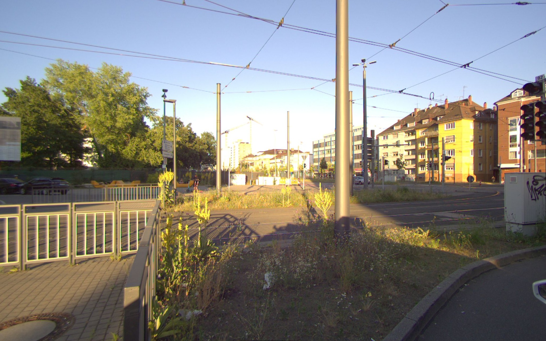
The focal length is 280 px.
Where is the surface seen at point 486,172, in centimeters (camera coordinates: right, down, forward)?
(5349, -14, 7077)

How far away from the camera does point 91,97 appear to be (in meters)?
46.8

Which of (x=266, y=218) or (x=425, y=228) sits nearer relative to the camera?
(x=425, y=228)

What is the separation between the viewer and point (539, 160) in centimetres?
5465

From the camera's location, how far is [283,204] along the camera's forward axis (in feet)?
42.7

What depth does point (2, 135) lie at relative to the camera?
3985 cm

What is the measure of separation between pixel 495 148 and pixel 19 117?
87173mm

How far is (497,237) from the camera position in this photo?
6157 millimetres

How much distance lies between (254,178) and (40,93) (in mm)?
38159

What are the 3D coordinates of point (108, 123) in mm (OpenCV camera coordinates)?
(-28608, -8178, 48105)

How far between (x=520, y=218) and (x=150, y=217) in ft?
32.5

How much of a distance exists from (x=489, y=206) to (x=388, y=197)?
4476 mm

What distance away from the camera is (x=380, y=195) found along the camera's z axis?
1586 centimetres

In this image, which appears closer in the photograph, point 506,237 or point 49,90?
point 506,237

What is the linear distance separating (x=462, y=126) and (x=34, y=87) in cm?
8845

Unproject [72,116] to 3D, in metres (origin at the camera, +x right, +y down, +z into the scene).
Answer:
(-39.71, -10.68, 55.04)

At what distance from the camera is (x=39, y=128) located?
46.2 m

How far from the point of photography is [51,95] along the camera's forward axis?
57357 mm

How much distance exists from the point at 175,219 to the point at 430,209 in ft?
32.1

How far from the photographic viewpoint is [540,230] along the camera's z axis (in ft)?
20.2

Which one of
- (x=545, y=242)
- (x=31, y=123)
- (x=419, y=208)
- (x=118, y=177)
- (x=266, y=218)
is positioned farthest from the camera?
(x=31, y=123)

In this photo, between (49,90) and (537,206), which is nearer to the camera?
(537,206)

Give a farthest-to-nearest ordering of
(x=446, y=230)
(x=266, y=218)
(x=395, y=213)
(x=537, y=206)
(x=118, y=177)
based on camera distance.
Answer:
(x=118, y=177)
(x=395, y=213)
(x=266, y=218)
(x=446, y=230)
(x=537, y=206)
